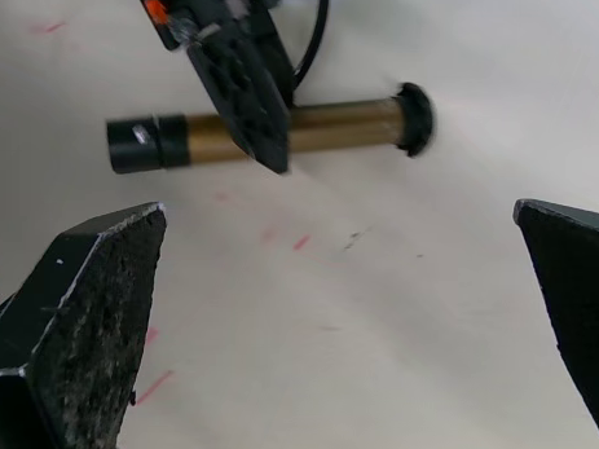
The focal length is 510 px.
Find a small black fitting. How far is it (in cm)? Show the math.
Pixel: (417, 109)
Edges: (413, 84), (417, 154)
Apparent span = √((417 − 413)² + (154 − 84)²) = 70 px
Real span ≈ 4.5 cm
Depth = focal length × real span ÷ apparent span = 510 × 4.5 ÷ 70 = 32.8 cm
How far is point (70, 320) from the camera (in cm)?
6.3
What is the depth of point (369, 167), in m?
0.323
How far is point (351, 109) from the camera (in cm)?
31.0
